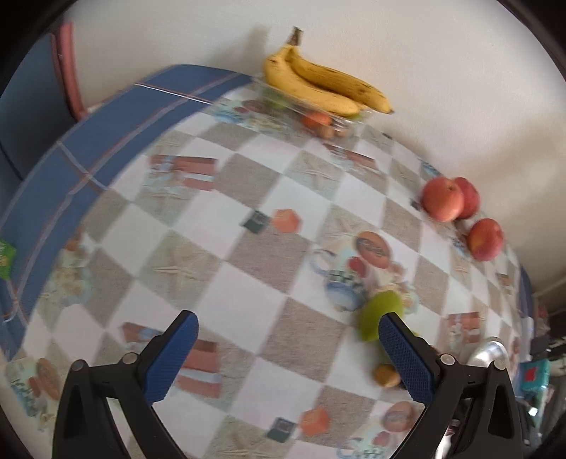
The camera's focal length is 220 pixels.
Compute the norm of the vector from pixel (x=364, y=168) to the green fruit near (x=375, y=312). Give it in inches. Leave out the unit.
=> 8.4
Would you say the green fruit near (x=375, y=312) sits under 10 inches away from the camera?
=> yep
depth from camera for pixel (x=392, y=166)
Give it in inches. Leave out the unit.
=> 12.7
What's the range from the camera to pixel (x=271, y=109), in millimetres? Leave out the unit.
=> 314
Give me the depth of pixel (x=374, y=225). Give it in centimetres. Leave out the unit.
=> 24.9
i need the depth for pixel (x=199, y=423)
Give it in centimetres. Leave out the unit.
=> 12.9
